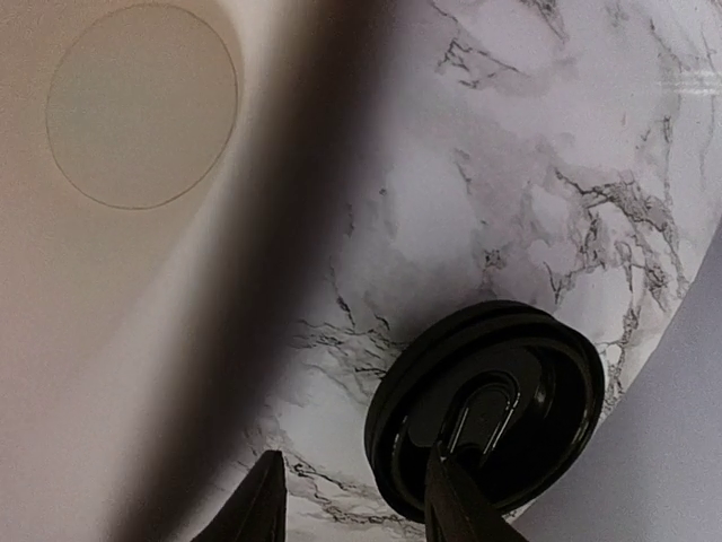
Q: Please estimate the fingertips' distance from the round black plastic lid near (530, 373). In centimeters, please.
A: 7.9 centimeters.
